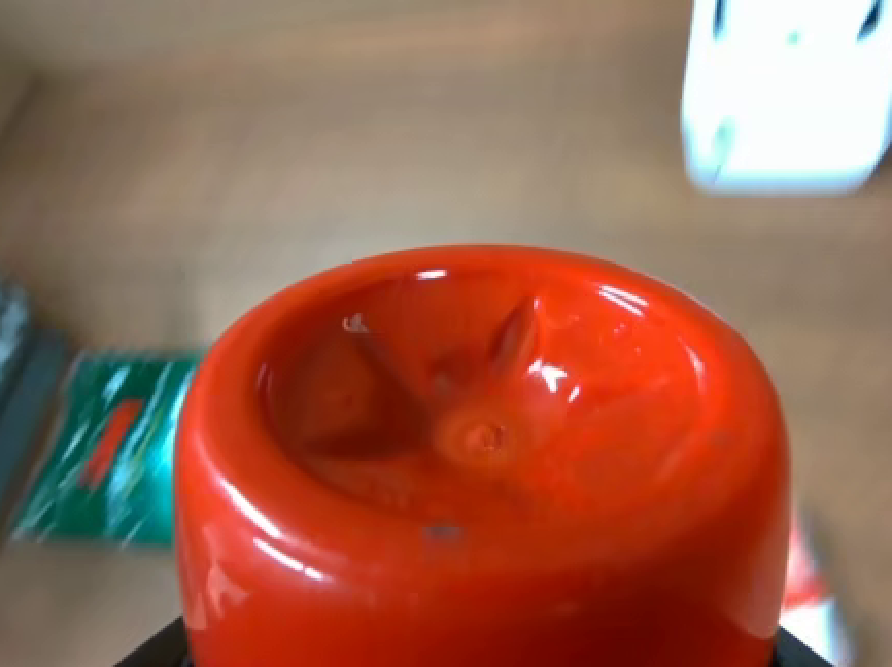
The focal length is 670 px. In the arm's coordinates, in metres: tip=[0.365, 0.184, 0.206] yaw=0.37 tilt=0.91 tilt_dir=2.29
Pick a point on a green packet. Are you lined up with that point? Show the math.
Green packet: at (101, 490)
Spot straight below the gripper: (689, 646)
Offset right in the picture ≈ -0.363 m
Offset up in the picture ≈ 0.093 m
Picture right, in the arm's axes = (cos(yaw), sin(yaw)) = (cos(0.37), sin(0.37)) = (0.932, 0.362)
Picture up, in the arm's axes = (-sin(yaw), cos(yaw)) = (-0.362, 0.932)
Move = offset right * picture right + offset up * picture up = -0.363 * (0.932, 0.362) + 0.093 * (-0.362, 0.932) = (-0.372, -0.045) m
Goal = tip + move = (0.365, 0.184) + (-0.372, -0.045) = (-0.007, 0.139) m
Length of the move = sqrt((-0.372)^2 + (-0.045)^2) = 0.375 m
Lined up (within 0.02 m)? 0.375 >= 0.02, so no
